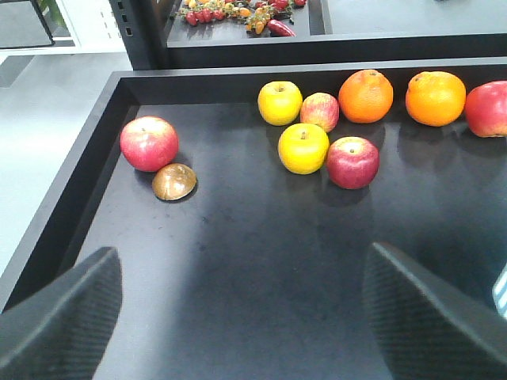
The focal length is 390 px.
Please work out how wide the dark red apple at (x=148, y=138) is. 90 mm.
